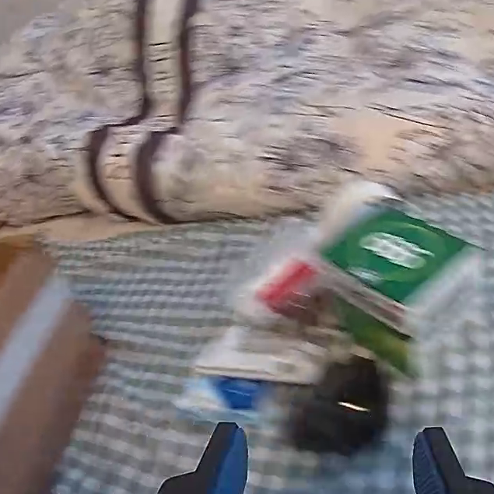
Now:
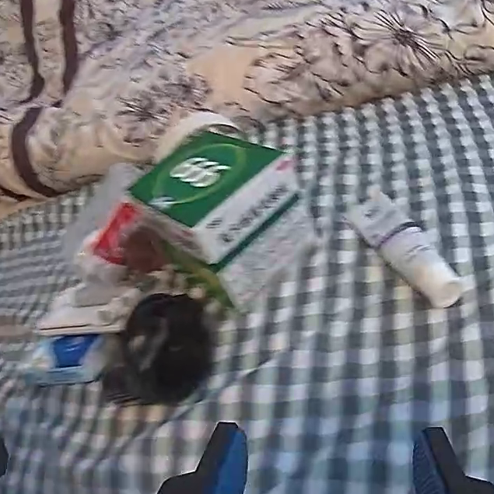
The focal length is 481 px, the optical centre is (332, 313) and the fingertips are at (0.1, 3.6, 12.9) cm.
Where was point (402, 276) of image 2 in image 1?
out of view
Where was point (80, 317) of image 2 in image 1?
[251, 363]
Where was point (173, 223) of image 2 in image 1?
[377, 295]
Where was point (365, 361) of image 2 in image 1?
out of view
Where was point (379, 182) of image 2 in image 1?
out of view
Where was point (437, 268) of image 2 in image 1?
out of view
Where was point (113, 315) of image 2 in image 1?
[291, 367]
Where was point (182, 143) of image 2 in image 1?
[365, 215]
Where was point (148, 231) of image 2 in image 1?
[331, 293]
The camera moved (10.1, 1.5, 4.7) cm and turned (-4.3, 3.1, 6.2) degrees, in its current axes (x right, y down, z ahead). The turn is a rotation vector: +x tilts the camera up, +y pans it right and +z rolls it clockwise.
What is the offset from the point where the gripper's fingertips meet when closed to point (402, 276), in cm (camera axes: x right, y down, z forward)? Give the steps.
In image 1: out of view, so can't triangulate
Depth ~ 28.1 cm
Right of the camera = (x - centre x) * depth / focal length = (402 - 332) * 28.1 / 481 = 4.1 cm
Down from the camera = (y - centre y) * depth / focal length = (276 - 313) * 28.1 / 481 = -2.2 cm
Offset = (right, down, depth) - fingertips = (4.1, -2.2, 28.1) - (0.1, 3.6, 12.9) = (4.0, -5.8, 15.2) cm
Would closing now pinch that exact spot? no
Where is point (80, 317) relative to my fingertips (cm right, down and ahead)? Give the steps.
In image 1: (251, 363)
Lens distortion: too large to triangulate
Depth ~ 31.2 cm
Right of the camera ~ -18.1 cm
Down from the camera ~ 0.3 cm
Offset = (right, down, depth) - fingertips = (-18.1, 0.3, 31.2) - (0.1, 3.6, 12.9) = (-18.2, -3.3, 18.3) cm
Would closing now pinch that exact spot? no
